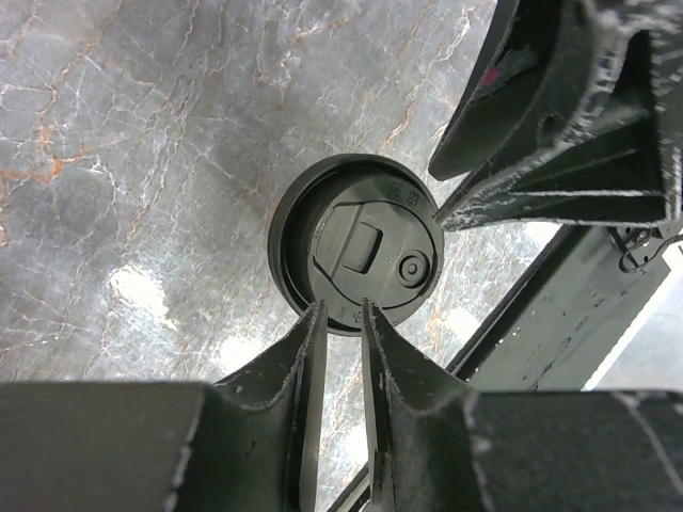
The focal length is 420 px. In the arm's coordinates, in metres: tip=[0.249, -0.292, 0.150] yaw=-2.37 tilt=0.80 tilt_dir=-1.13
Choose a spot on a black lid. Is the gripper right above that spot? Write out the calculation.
Black lid: at (354, 235)
Where the gripper would land: (319, 291)
Error right in the image ≈ 0.016 m
Error up in the image ≈ 0.024 m
Image right, in the arm's axes = (cos(yaw), sin(yaw)) = (cos(-2.37), sin(-2.37)) = (-0.717, -0.697)
Image up, in the arm's axes = (-sin(yaw), cos(yaw)) = (0.697, -0.717)
Move = error right × image right + error up × image up = 0.016 × (-0.717, -0.697) + 0.024 × (0.697, -0.717) = (0.005, -0.028) m
Target = tip + move = (0.249, -0.292) + (0.005, -0.028) = (0.254, -0.320) m
Distance to move = √(0.005² + (-0.028)²) = 0.028 m
Lined up (within 0.02 m)? 0.028 ≥ 0.02, so no
